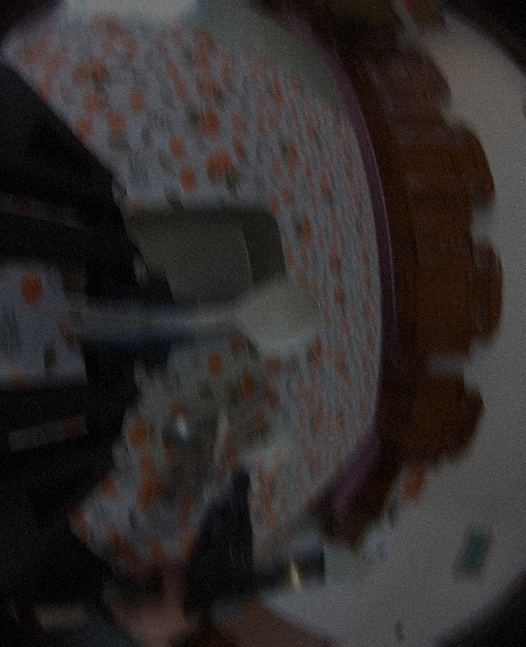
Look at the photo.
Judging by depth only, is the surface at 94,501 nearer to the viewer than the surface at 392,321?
Yes
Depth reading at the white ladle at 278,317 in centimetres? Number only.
18.8
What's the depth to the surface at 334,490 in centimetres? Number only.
93.3
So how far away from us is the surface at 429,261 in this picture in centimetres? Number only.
100.1
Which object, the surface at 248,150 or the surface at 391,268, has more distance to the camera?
surface at 391,268
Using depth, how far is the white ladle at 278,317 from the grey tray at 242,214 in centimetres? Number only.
12.9
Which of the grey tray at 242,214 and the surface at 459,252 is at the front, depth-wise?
grey tray at 242,214
